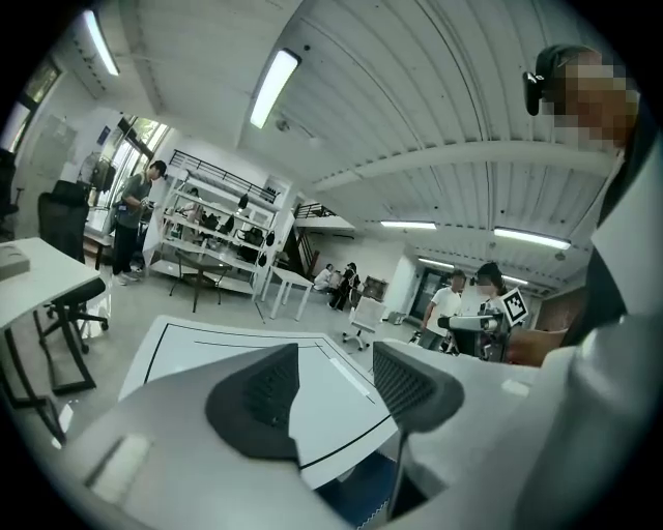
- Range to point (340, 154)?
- The camera is 215cm from point (340, 154).
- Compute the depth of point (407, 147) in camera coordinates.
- Close to 155cm.
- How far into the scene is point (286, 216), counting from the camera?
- The camera is 330cm from point (286, 216).
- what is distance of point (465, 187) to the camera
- The depth is 168cm.
